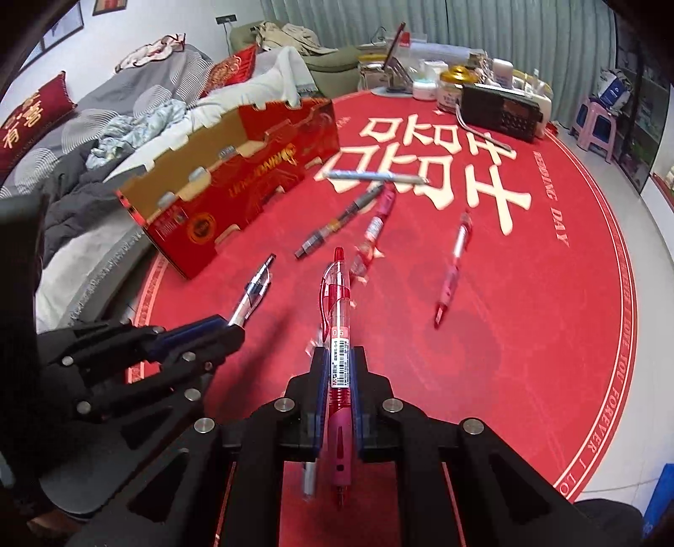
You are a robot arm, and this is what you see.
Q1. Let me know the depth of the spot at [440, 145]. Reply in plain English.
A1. I'd say 13.6 in.

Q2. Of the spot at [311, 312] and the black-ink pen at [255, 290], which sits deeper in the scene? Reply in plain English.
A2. It's the spot at [311, 312].

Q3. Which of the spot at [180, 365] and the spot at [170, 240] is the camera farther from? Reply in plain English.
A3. I'd go with the spot at [170, 240].

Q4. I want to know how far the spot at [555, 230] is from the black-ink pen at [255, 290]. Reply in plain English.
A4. I get 12.7 in.

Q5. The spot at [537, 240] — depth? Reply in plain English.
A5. Somewhere near 8.6 in.

